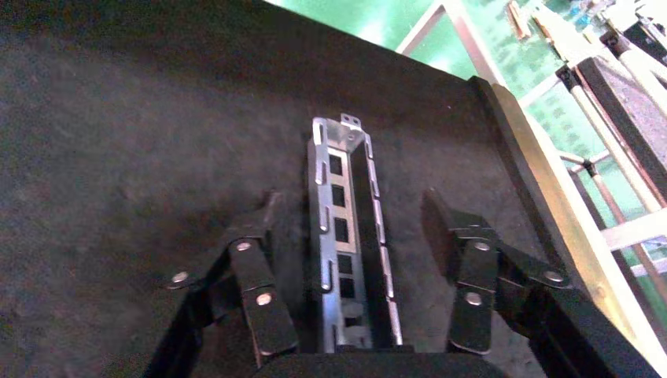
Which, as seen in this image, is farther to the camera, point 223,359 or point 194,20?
point 194,20

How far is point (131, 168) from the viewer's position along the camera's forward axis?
0.472 ft

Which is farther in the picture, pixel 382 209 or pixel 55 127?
pixel 382 209

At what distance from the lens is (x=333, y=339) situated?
0.14 m

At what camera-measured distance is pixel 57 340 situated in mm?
111

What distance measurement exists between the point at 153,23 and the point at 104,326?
0.15 m

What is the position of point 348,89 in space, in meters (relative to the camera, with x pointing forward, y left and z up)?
(0.244, -0.010, 0.074)

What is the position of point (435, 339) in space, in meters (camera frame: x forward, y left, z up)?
(0.194, -0.058, -0.083)

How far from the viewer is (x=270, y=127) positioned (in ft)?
0.63

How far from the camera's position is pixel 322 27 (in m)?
0.26

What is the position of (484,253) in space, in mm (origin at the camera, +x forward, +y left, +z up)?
(114, -50, -20)

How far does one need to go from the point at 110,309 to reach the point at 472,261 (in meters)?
0.13

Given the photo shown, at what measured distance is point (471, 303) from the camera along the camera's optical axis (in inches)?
3.67

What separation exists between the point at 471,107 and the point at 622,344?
0.28m

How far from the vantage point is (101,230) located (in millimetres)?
129

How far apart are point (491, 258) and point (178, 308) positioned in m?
0.10

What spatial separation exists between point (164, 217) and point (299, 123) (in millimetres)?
95

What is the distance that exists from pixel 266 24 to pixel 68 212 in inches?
6.52

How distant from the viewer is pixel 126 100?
15.6 cm

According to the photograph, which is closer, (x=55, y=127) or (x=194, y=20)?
(x=55, y=127)

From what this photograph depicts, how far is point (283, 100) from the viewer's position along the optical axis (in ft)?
0.68
